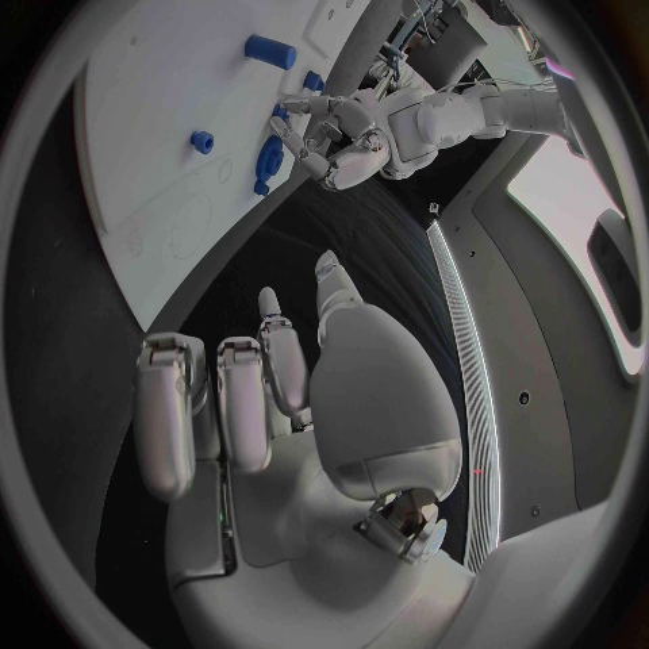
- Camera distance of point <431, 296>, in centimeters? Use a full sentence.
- The camera is separated from point <431, 296> by 155.5 cm.
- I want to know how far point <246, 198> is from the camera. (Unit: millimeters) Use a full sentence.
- The camera sees point <246, 198> at a depth of 249 mm.
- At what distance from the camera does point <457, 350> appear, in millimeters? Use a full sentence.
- Point <457, 350> sits 1462 mm from the camera.
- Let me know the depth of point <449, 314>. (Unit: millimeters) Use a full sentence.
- The estimated depth of point <449, 314> from the camera is 1745 mm.
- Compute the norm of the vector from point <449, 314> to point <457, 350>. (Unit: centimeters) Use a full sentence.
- The segment joining point <449, 314> and point <457, 350> has a length of 43.1 cm.
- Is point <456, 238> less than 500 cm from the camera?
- yes
